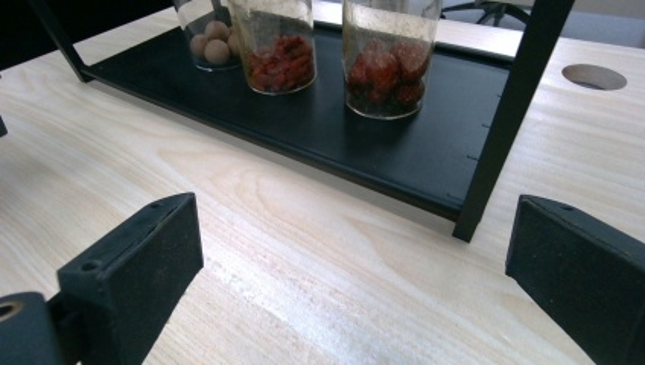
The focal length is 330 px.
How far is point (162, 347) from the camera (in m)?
0.15
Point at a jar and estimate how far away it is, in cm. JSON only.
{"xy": [388, 26], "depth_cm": 20.4}
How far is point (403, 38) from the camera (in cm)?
21.0
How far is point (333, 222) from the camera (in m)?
0.20
